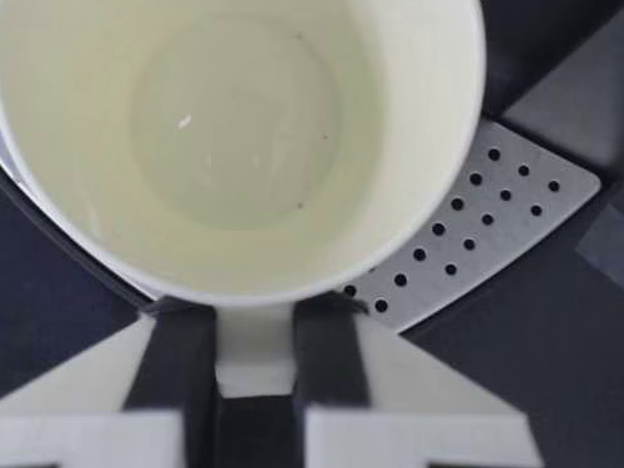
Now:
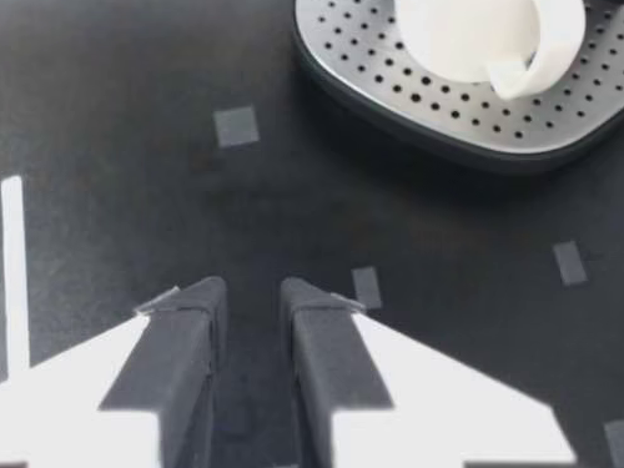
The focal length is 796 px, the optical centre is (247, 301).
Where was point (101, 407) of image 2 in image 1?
on the gripper
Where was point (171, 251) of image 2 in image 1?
out of view
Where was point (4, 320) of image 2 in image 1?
out of view
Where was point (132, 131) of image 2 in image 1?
out of view
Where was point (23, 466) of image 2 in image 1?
on the gripper
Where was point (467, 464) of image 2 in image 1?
on the gripper
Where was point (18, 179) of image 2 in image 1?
out of view
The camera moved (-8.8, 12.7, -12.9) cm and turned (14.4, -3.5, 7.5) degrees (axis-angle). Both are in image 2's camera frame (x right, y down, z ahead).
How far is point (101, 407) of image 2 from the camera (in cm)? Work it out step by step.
In image 1: it moves with the camera, so can't triangulate
Estimated depth ~ 7.2 cm
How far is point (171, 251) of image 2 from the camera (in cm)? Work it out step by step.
In image 1: out of view, so can't triangulate
Estimated depth ~ 35.6 cm
